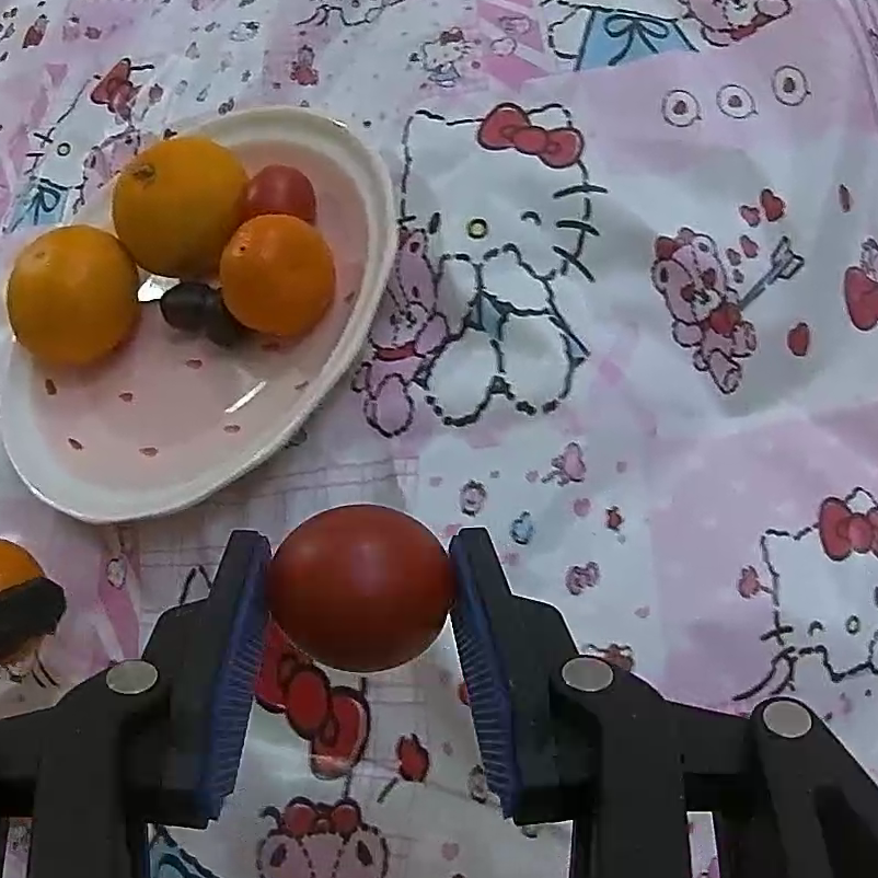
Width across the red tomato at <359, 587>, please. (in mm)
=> about 31 mm
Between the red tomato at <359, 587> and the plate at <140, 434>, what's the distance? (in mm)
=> about 187 mm
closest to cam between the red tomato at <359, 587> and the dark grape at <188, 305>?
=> the red tomato
